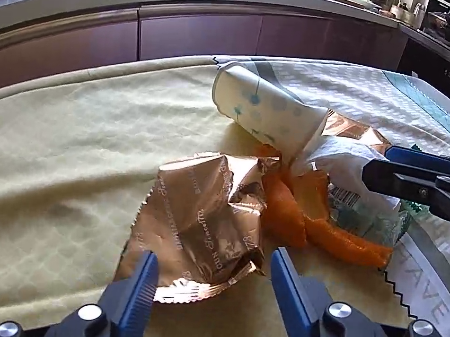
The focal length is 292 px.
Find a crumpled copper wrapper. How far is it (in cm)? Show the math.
Location: (202, 226)
Opposite edges: (188, 302), (191, 157)
Apparent size = sqrt((191 - 188)**2 + (302 - 157)**2) = 145 px
Actual size ~ 7.2 cm
Depth = focal length * actual size / apparent size = 292 * 7.2 / 145 = 14.5 cm
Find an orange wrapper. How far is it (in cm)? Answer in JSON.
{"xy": [330, 231], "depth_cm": 16.3}
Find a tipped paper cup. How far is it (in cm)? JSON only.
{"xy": [268, 111], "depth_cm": 18.9}
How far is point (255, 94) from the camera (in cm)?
18.8
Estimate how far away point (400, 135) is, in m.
0.306
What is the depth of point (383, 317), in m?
0.139
